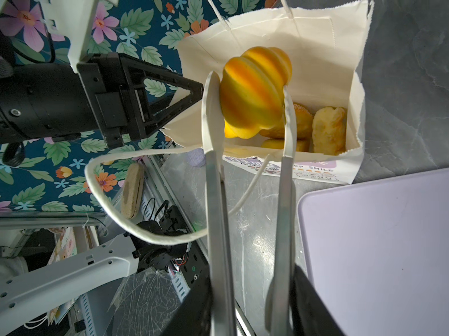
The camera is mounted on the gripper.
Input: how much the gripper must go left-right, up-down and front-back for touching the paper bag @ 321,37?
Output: Approximately 72 mm to the right, 108 mm up and 162 mm forward.
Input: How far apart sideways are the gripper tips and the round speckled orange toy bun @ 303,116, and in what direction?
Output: For the round speckled orange toy bun @ 303,116: 97 mm to the right.
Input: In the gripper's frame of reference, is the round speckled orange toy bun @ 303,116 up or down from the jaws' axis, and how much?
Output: Moving 7 mm up aligns it.
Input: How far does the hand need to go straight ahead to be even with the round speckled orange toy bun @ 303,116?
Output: Roughly 278 mm.
